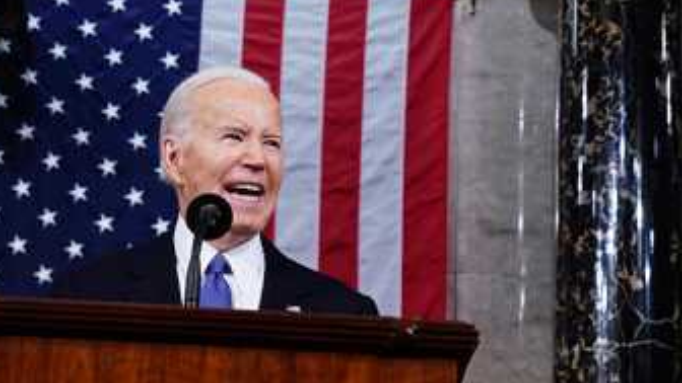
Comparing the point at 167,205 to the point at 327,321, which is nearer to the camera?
the point at 327,321

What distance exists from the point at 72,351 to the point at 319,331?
458 mm

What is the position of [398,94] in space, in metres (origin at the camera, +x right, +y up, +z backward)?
(0.28, 0.47, -9.74)

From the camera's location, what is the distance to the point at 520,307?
9.68m

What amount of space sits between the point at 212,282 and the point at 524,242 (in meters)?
3.82

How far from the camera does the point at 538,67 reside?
394 inches

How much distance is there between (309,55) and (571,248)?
68.1 inches

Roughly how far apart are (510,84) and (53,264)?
2.41 meters

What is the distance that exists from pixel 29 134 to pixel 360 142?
5.16 feet

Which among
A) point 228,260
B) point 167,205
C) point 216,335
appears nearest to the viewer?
point 216,335

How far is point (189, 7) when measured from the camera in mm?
9760

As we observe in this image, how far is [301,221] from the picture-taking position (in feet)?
31.2

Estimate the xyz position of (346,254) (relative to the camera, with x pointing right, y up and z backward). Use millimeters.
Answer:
(23, -295, -9481)

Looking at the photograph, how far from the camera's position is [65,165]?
9.50m

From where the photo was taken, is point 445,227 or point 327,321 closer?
point 327,321

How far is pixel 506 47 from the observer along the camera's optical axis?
1003 cm

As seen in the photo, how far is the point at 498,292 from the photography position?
9.68m

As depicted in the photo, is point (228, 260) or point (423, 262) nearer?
point (228, 260)

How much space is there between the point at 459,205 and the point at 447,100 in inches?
20.1

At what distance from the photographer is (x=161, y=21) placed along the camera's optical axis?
973cm

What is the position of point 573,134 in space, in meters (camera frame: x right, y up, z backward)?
(1.02, 0.25, -8.97)

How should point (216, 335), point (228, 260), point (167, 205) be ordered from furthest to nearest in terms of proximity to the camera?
1. point (167, 205)
2. point (228, 260)
3. point (216, 335)

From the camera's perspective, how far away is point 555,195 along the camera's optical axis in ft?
31.4
